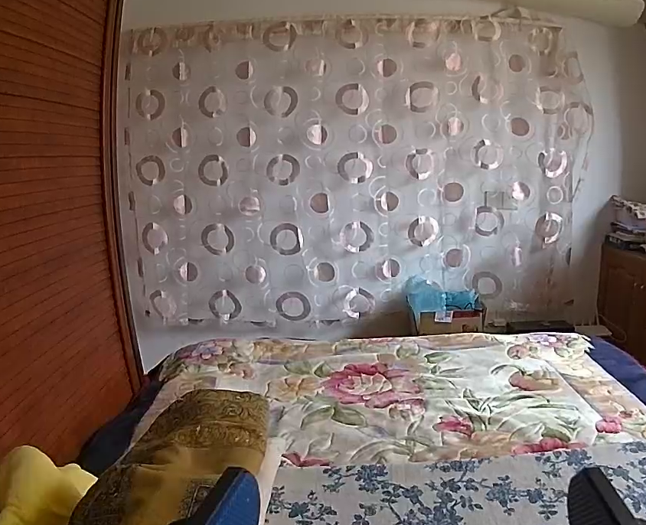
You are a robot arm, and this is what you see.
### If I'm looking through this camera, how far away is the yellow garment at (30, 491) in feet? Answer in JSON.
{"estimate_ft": 1.5}

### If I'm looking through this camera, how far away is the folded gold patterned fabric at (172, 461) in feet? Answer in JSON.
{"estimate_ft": 1.2}

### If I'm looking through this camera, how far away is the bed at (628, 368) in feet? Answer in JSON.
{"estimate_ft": 3.9}

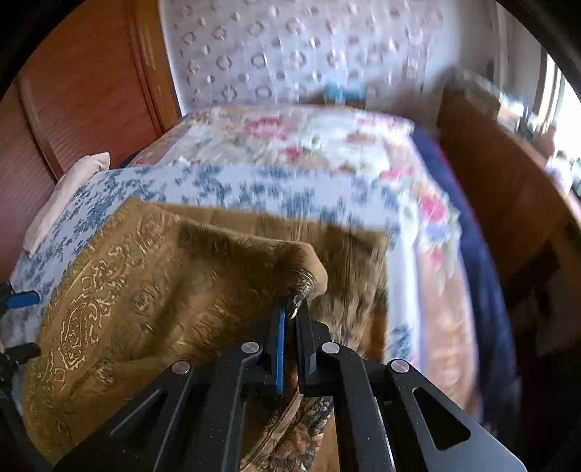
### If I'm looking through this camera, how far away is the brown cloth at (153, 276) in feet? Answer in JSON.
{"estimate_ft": 0.6}

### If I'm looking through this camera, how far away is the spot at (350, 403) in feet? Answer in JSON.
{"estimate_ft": 0.2}

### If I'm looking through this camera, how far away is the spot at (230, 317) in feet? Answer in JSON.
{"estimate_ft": 0.5}

